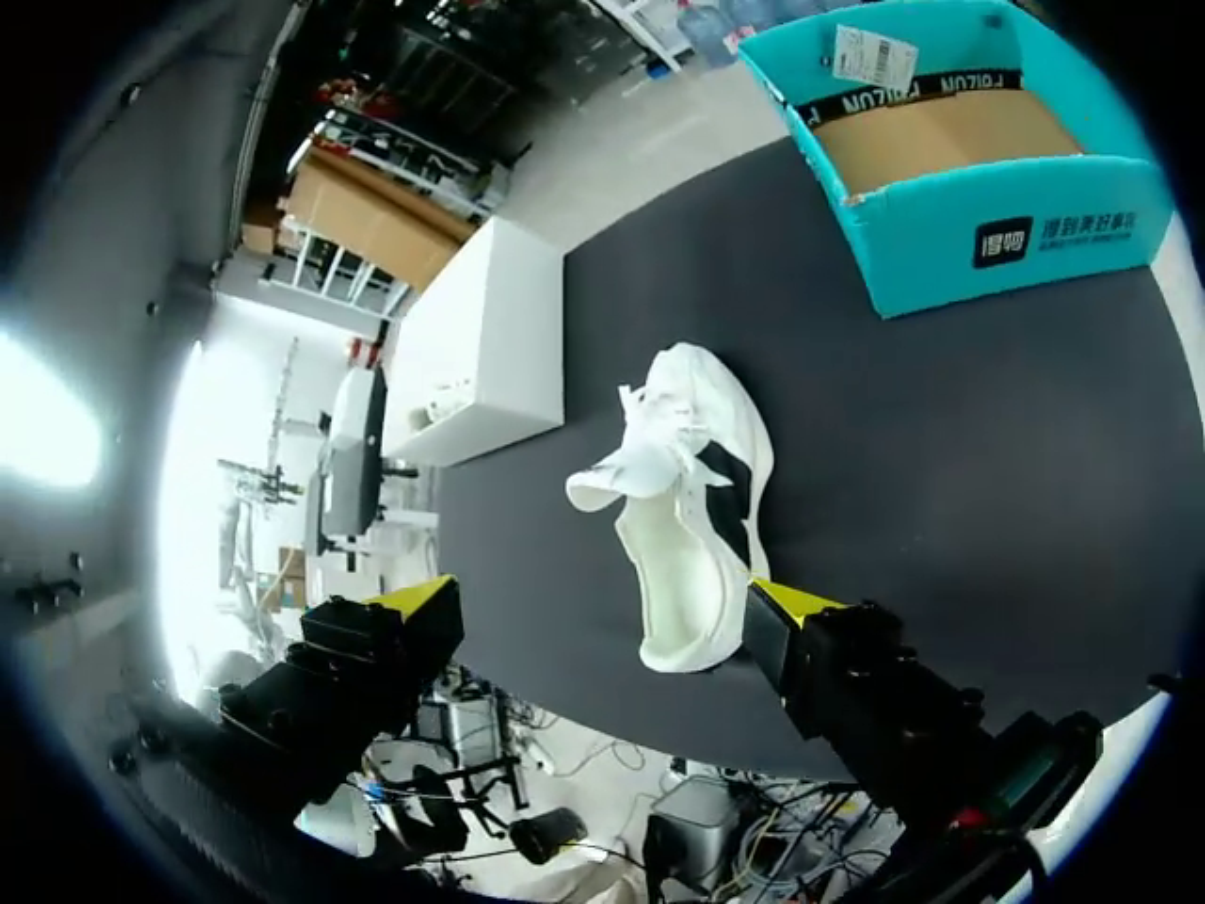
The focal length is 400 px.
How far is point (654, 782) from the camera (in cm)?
106.9
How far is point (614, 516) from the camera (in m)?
0.451
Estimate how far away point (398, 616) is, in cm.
7.7
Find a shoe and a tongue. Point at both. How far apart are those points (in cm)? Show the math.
Shoe: pixel (691, 462), depth: about 28.8 cm
Tongue: pixel (642, 469), depth: about 27.1 cm
Gap in the image plane: about 3.8 cm
Depth gap = 28.8 - 27.1 = 1.7 cm
Distance = sqrt(gap in the image plane^2 + depth gap^2) = sqrt(3.8^2 + 1.7^2) = 4.2 cm
